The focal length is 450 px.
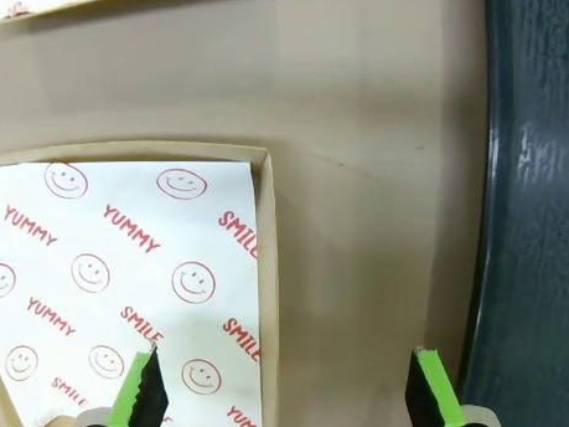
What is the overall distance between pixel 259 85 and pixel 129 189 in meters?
0.06

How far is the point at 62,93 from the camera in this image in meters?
0.17

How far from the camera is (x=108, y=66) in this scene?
16.4cm

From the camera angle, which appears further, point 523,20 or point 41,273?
point 41,273

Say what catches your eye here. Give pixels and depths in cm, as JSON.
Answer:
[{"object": "paper-lined box", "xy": [102, 291], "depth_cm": 17.8}]

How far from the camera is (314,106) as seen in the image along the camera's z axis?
0.16m

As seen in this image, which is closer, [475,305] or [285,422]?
[475,305]

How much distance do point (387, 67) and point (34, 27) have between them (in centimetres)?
14.9

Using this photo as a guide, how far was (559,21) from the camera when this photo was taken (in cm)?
13.7

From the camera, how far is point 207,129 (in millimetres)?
165

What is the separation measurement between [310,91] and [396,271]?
7.5cm

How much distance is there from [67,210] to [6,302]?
5.1cm

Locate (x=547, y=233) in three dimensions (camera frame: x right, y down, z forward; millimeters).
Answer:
(101, 7, 152)

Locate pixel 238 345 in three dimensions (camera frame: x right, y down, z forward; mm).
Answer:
(-19, 54, 179)

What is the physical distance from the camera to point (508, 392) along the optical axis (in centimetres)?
16.5

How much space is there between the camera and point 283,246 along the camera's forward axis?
0.558ft

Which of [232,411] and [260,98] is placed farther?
[232,411]

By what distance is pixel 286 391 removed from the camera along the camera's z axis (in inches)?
7.15
